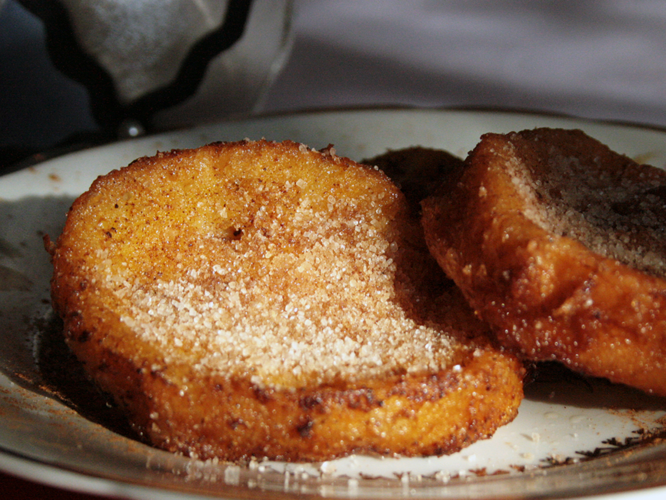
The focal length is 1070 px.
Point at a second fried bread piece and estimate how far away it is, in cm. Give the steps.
Location: (273, 310)
Edges: (60, 237), (520, 394)
Apparent span = √((520 - 60)² + (394 - 237)²) = 486 px
True span ≈ 8.0 cm
Depth = focal length · true span / apparent span = 1070 · 8.0 / 486 = 17.6 cm
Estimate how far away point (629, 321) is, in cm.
16.5
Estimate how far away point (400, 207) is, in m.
0.19
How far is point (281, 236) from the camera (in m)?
0.19
